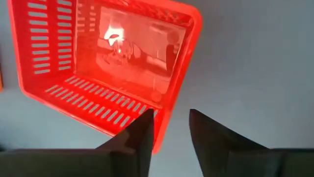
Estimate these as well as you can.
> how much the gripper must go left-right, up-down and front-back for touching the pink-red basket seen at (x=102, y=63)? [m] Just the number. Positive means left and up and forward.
(0.076, 0.020, 0.090)
